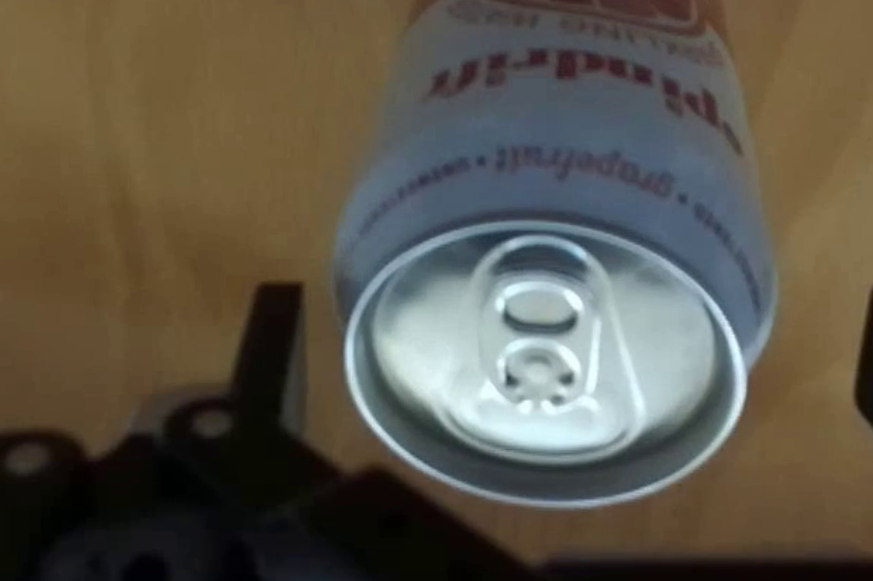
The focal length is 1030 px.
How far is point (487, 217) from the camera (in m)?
0.143
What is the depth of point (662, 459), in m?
0.156
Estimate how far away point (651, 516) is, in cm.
31.9
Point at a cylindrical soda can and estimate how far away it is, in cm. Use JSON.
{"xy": [555, 277], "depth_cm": 14.3}
